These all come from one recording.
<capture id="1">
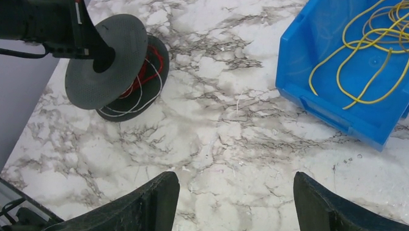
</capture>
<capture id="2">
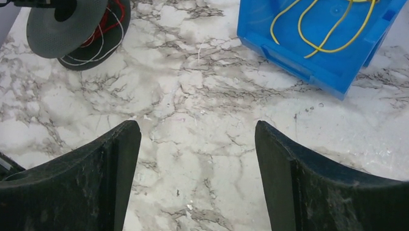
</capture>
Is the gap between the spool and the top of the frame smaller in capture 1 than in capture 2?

No.

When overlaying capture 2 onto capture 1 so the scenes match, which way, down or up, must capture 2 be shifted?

Down.

